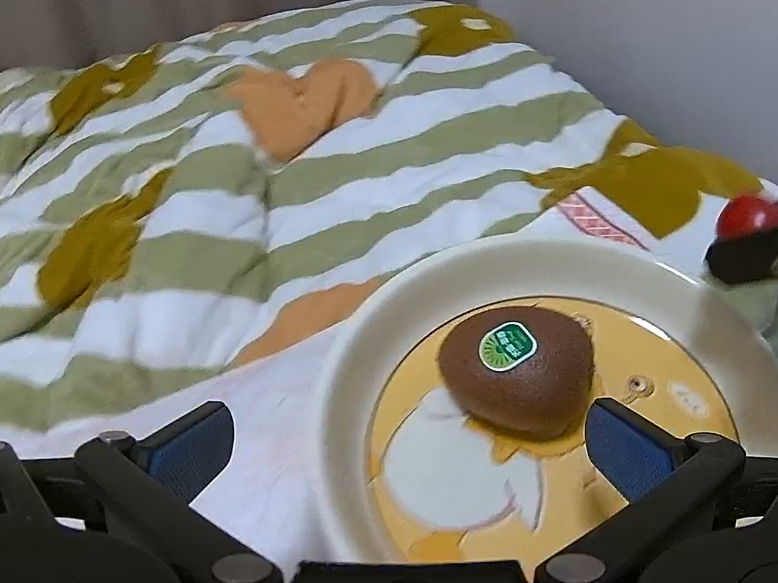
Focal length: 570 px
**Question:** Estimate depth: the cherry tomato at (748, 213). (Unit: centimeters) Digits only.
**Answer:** 18.2

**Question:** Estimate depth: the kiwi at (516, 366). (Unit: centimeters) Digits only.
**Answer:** 20.4

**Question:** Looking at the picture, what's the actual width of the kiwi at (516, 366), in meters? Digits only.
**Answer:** 0.062

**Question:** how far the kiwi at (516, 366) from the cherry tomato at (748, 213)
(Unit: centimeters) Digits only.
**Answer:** 10.6

